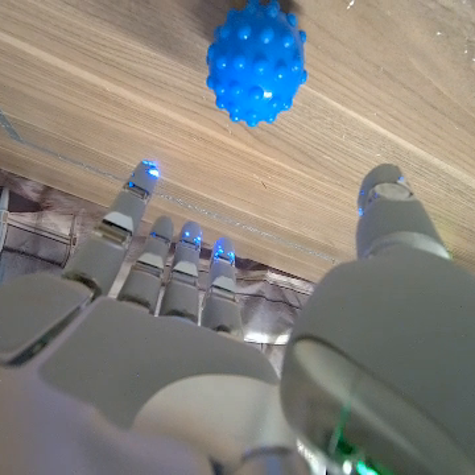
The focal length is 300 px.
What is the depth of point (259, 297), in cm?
86.4
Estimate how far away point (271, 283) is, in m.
0.907
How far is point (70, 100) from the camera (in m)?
0.337
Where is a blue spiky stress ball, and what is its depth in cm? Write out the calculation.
Pixel: (257, 70)
Endpoints: (207, 63), (304, 63)
Apparent span = 304 - 207 = 97 px
Actual span ≈ 5.4 cm
Distance from the camera = focal length × actual span / apparent span = 300 × 5.4 / 97 = 16.7 cm
